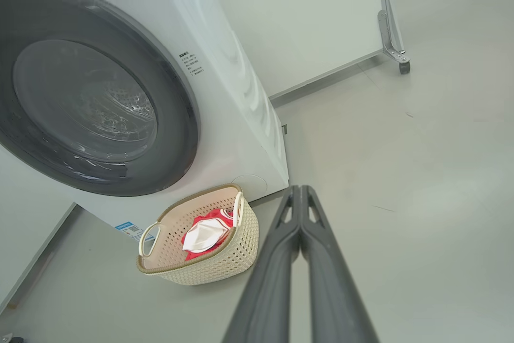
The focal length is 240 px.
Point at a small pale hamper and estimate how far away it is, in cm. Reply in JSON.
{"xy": [230, 258], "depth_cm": 54.2}
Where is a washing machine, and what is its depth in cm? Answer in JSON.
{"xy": [129, 106], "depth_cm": 51.5}
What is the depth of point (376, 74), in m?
1.047
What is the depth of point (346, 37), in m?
0.972
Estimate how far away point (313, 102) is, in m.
1.084
